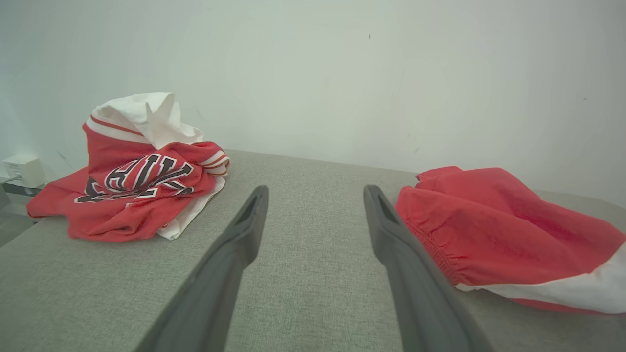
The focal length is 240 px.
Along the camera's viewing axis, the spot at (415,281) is 67 millimeters out.
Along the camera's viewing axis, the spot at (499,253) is 219 millimeters out.
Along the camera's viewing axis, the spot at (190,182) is 273 millimeters out.
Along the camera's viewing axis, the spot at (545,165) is 642 millimeters out.
